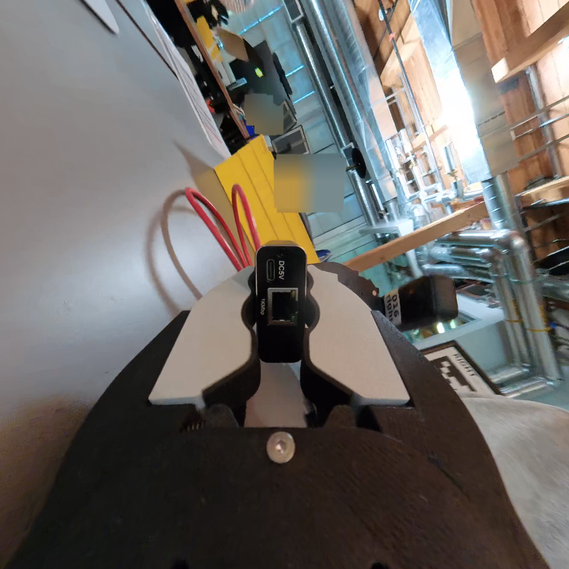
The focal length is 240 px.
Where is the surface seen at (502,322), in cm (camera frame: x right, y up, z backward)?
(256.0, -44.4, -280.4)

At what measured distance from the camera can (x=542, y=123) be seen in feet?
7.84

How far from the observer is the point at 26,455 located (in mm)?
64

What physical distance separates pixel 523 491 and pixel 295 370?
0.25 metres

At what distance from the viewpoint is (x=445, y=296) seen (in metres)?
0.20

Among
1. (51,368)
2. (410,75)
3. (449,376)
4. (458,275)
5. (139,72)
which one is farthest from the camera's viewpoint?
(410,75)

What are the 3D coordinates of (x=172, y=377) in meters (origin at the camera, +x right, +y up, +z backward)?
(-0.032, -0.027, -0.068)

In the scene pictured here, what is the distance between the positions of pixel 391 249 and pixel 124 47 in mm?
3041

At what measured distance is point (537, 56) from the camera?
206.6 cm

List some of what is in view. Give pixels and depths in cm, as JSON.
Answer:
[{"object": "grey table", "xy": [77, 184], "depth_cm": 12.0}, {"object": "switch", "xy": [281, 305], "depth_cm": 10.3}]

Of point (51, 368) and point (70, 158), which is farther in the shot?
point (70, 158)

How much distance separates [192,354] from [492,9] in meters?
4.15

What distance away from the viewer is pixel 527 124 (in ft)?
8.15

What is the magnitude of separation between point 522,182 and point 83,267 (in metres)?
3.94

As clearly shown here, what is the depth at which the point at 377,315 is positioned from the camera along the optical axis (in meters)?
0.09

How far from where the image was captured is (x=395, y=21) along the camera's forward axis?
3.62 meters

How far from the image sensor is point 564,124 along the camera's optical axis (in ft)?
7.34

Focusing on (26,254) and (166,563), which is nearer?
(166,563)
